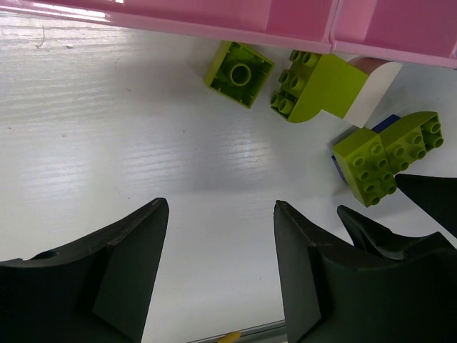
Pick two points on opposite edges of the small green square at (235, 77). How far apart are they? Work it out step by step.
Real span ~ 3.1 cm
Edge pixels: (226, 95), (250, 49)
Span in pixels = sqrt((250 - 226)**2 + (95 - 49)**2) = 52 px
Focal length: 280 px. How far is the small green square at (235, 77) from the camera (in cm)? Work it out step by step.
Depth = focal length * real span / span in pixels = 280 * 3.1 / 52 = 16.7 cm
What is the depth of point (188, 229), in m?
0.24
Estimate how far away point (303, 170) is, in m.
0.24
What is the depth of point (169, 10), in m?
0.16
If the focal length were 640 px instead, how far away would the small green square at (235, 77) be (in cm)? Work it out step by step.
Depth = focal length * real span / span in pixels = 640 * 3.1 / 52 = 38.2 cm
